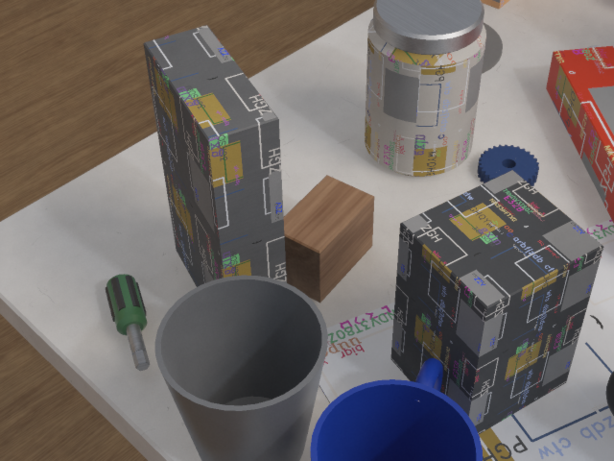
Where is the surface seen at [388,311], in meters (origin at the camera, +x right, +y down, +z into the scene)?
(0.052, 0.052, 0.629)

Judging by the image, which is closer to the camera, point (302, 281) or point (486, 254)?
point (486, 254)

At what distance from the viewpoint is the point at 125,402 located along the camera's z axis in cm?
58.4

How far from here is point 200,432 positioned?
1.648 ft

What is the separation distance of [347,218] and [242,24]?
194.5cm

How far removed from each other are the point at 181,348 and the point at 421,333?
0.13m

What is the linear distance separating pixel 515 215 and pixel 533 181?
0.20 m

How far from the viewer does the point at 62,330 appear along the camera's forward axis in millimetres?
624

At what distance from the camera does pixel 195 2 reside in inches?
101.11

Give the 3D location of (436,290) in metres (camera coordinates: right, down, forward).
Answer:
(0.067, 0.031, 0.515)

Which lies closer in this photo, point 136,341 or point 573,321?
point 573,321

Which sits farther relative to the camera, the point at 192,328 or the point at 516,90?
the point at 516,90

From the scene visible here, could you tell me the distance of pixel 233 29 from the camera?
247.6 cm

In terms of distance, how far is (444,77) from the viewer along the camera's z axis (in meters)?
0.65

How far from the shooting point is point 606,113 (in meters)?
0.71

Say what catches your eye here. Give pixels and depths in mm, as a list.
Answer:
- block (327, 236): 612 mm
- box (493, 296): 482 mm

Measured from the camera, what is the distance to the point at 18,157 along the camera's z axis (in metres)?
2.14

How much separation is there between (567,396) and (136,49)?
2000 millimetres
